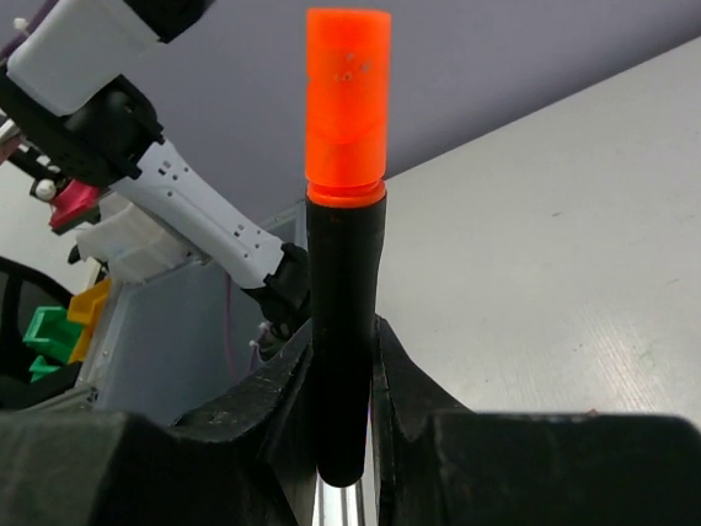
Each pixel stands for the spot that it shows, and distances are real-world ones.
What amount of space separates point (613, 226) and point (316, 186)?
1.903ft

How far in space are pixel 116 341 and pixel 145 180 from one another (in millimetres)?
590

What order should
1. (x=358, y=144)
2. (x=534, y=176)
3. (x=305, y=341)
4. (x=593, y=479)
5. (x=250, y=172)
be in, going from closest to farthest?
(x=593, y=479) < (x=358, y=144) < (x=305, y=341) < (x=534, y=176) < (x=250, y=172)

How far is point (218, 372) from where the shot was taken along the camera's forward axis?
75.4 cm

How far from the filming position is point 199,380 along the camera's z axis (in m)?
0.77

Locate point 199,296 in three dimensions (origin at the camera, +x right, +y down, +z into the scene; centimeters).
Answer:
(-27.8, 6.2, 90.1)

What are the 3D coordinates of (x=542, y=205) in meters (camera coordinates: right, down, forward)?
(0.258, -0.077, 0.640)

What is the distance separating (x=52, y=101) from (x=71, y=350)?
48.53 inches

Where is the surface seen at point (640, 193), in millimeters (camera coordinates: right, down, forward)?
(355, -85, 577)

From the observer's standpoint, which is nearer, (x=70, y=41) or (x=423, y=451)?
(x=423, y=451)

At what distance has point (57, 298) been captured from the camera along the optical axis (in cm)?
149.1

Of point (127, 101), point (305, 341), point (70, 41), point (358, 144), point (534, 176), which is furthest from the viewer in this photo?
point (534, 176)

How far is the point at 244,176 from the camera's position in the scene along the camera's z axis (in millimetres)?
858

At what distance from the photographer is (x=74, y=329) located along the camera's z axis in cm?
141.6

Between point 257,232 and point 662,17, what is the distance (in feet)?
2.19

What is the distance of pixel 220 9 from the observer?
0.66 metres

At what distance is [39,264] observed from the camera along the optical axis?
1.75m

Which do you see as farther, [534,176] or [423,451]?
[534,176]

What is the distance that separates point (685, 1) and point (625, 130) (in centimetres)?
22.8

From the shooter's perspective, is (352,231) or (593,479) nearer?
(593,479)

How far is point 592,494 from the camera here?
30 millimetres

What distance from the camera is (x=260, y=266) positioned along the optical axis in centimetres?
57.4

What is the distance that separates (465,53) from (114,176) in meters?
0.53
